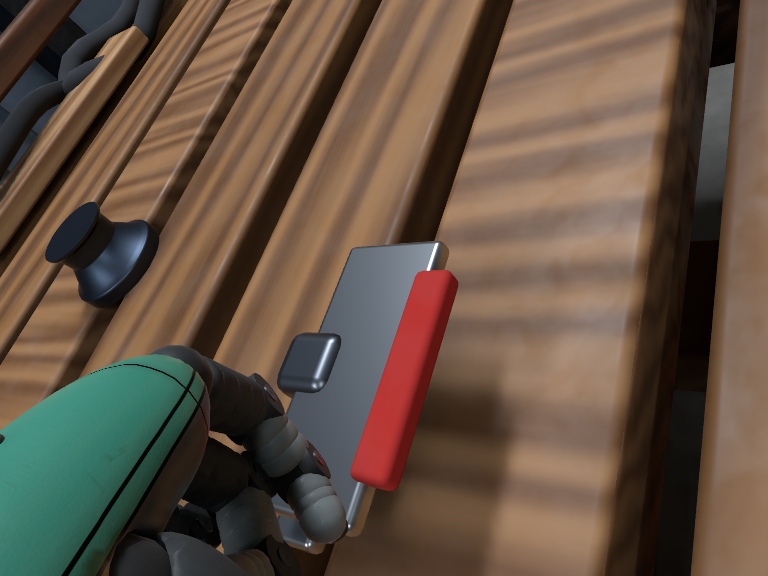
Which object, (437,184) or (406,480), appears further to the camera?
(437,184)

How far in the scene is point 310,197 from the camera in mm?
507

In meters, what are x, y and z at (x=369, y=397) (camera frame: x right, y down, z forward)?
(-0.006, 0.048, 0.262)

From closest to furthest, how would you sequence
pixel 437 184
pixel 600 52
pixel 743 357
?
1. pixel 743 357
2. pixel 600 52
3. pixel 437 184

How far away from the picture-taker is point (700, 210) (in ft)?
4.313

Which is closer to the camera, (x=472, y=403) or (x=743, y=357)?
(x=743, y=357)

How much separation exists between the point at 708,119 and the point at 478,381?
1.396 meters

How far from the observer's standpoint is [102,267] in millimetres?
585

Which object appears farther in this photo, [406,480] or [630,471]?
[406,480]

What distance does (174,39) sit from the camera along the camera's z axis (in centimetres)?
97.9

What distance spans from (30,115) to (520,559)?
1.009 m

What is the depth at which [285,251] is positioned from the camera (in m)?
0.485

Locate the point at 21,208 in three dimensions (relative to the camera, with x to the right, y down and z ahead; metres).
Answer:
(-0.534, -0.117, 0.888)

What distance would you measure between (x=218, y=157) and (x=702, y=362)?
0.499 meters

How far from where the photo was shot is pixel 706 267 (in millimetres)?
447

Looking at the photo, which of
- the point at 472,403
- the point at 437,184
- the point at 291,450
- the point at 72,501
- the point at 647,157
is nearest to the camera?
the point at 72,501

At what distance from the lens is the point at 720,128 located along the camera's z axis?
4.590 ft

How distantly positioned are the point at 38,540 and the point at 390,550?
0.245 m

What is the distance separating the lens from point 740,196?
29.7cm

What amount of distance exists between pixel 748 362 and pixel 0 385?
0.682 meters

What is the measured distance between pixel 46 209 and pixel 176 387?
955 mm

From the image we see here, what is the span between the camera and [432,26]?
21.66 inches

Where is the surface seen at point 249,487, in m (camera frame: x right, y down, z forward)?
(-0.038, 0.056, 0.170)
